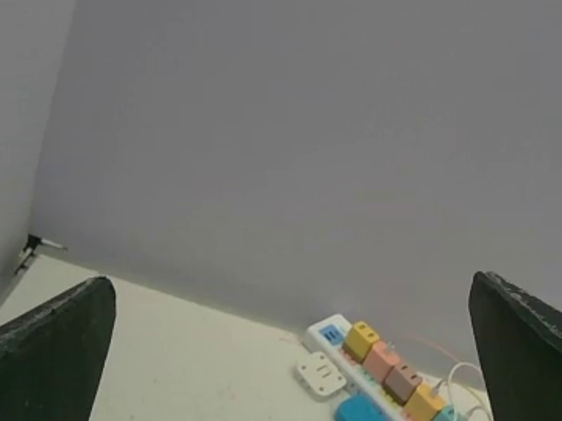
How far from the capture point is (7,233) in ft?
2.783

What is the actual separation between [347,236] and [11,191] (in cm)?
45.5

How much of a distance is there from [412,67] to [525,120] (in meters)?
0.169

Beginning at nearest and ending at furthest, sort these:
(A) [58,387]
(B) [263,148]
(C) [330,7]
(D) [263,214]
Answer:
1. (A) [58,387]
2. (C) [330,7]
3. (B) [263,148]
4. (D) [263,214]

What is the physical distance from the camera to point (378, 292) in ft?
3.077

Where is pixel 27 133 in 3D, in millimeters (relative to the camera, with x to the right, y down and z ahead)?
(-316, -98, 781)

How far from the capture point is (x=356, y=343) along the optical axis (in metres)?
0.886

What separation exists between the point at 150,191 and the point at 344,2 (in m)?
0.378

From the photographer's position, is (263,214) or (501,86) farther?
(263,214)

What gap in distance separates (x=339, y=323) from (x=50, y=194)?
46.7 centimetres

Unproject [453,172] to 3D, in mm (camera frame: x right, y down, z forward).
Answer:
(239, -53, 825)

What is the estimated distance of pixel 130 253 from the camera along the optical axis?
93.7 cm

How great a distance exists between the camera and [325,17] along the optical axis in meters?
0.733

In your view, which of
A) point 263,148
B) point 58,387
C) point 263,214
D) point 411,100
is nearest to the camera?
point 58,387

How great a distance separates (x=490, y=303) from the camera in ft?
0.427

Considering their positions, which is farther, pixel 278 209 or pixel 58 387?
pixel 278 209

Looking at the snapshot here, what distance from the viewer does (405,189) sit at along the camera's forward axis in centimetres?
84.4

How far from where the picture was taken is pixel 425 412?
0.820m

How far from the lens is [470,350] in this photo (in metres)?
0.984

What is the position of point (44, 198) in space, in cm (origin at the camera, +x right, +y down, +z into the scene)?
(-34.0, -1.8, 90.3)

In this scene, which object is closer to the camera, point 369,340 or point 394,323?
point 369,340

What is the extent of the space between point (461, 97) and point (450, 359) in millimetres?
455

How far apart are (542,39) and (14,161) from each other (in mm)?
672
